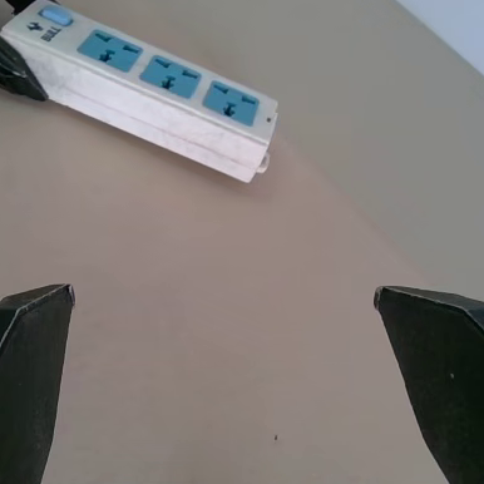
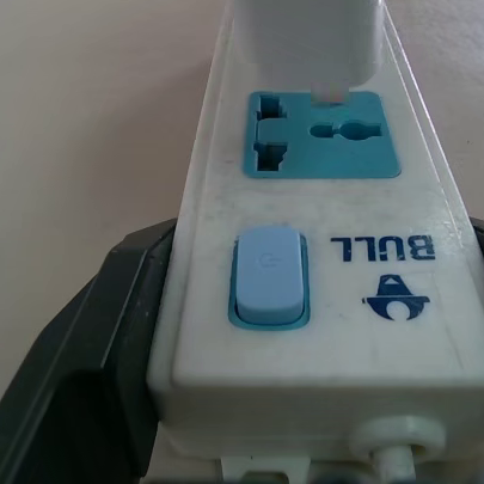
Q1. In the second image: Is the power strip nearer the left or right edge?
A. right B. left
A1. A

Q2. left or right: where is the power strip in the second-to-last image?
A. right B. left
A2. B

